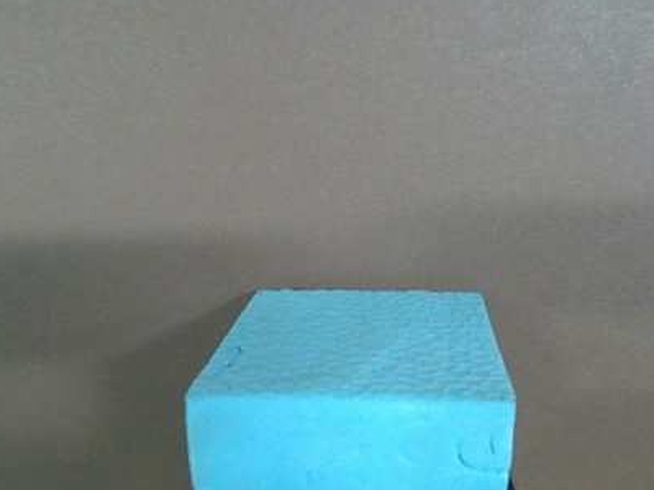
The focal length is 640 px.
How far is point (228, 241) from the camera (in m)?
0.17
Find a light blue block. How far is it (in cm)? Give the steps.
Position in the image: (353, 412)
Endpoints: (190, 462), (509, 466)
Size in pixels = sqrt((509 - 190)^2 + (466 - 462)^2) = 319 px
True size ≈ 5.6 cm
Distance = focal length * true size / size in pixels = 640 * 5.6 / 319 = 11.2 cm
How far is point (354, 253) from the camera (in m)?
0.17
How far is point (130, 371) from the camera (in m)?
0.17
